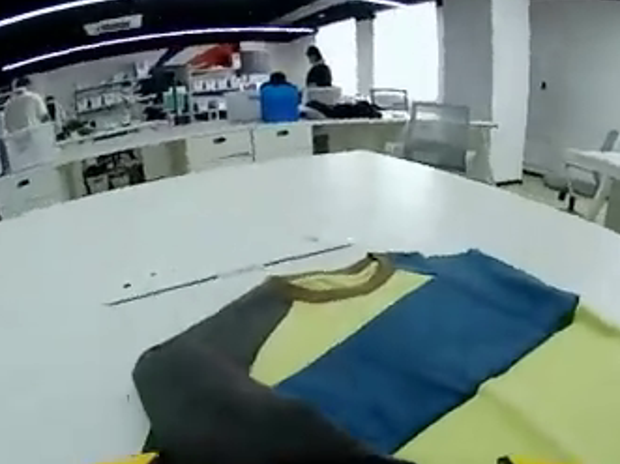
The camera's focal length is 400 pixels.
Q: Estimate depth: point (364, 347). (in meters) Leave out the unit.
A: 0.272
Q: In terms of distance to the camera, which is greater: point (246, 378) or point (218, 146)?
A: point (218, 146)
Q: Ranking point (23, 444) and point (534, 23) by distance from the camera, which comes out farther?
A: point (534, 23)
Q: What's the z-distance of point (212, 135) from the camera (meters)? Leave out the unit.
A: 2.224
